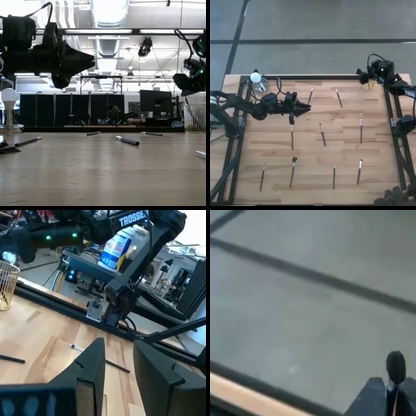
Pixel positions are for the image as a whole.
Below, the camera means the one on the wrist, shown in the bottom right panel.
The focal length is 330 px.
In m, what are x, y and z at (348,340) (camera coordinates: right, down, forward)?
(0.155, 0.116, 1.417)

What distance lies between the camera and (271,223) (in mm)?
2062

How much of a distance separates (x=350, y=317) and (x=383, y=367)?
11.79 inches

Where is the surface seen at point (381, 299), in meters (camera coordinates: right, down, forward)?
(0.334, -0.067, 1.597)

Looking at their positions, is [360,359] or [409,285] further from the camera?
[409,285]

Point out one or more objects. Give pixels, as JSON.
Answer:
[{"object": "thin stick", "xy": [395, 367]}]

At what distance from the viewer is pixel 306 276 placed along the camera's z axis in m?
1.722

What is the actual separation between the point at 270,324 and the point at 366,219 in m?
1.022

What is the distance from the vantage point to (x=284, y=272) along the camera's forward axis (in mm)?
1743

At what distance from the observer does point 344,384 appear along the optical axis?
126.2 centimetres

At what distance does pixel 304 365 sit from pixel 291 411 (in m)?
1.094

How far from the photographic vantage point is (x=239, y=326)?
1489 millimetres

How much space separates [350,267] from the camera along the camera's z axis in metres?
1.774

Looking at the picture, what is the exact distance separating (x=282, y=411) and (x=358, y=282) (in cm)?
147.7

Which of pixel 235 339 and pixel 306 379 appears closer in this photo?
pixel 306 379

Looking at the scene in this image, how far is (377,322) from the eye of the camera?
4.877 ft

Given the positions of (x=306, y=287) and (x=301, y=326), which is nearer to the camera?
(x=301, y=326)

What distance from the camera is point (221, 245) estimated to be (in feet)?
6.263
